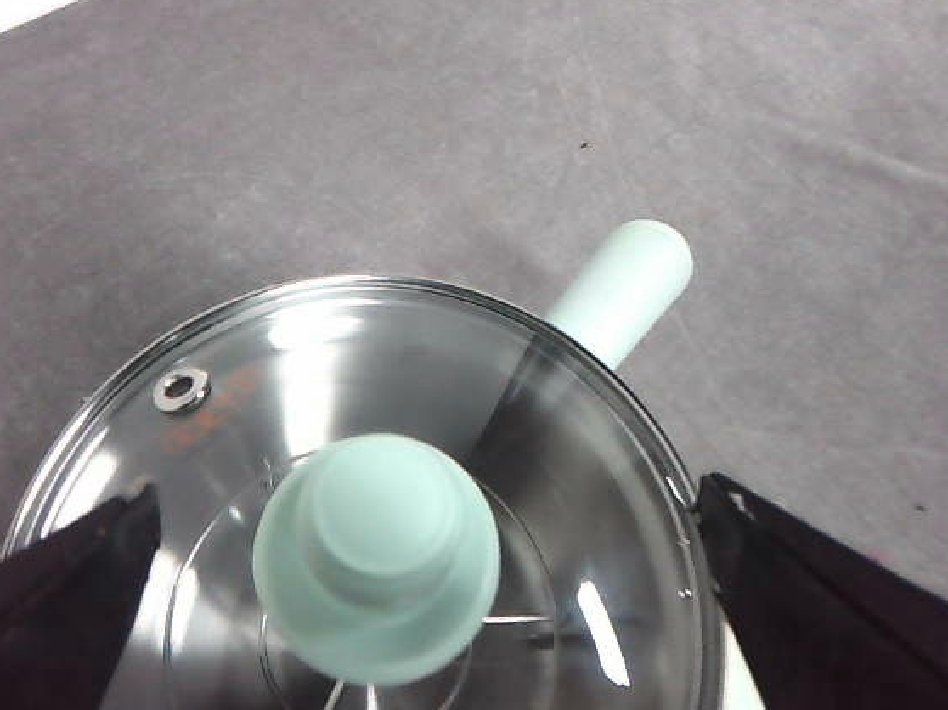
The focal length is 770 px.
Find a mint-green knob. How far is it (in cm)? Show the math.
Pixel: (374, 552)
Endpoints: (290, 647), (466, 472)
Span in pixels = √((466 − 290)² + (647 − 472)²) = 248 px
True span ≈ 4.6 cm
Depth = focal length × true span / span in pixels = 770 × 4.6 / 248 = 14.3 cm
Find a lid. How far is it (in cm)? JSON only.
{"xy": [575, 535], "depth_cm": 19.5}
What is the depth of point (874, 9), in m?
0.56
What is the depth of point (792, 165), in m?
0.47
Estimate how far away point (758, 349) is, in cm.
39.1
